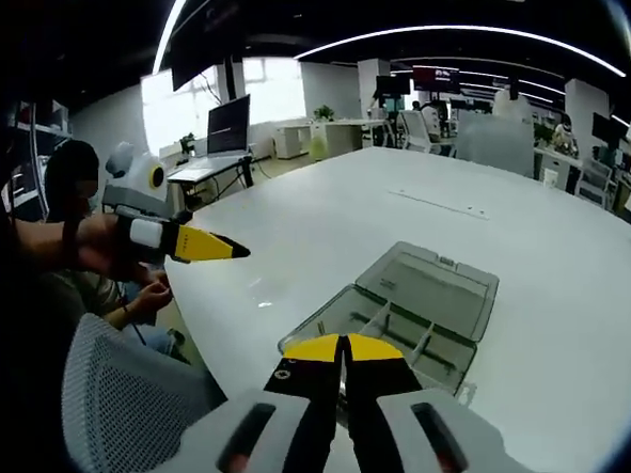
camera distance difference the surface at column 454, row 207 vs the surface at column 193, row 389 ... 304 mm
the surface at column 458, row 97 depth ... 4293 mm
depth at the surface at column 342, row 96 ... 5478 mm
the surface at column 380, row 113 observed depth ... 4027 mm
